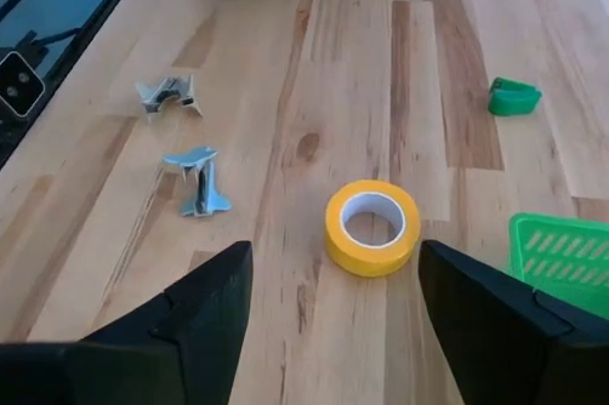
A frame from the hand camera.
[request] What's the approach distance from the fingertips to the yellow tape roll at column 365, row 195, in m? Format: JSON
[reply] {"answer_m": 0.154}
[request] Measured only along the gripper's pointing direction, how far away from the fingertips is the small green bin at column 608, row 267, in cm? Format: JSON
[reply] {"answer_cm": 9.9}
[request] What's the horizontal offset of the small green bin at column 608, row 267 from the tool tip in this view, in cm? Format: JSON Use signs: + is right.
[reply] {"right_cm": 16.4}
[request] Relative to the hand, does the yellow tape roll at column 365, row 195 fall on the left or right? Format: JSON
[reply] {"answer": "right"}
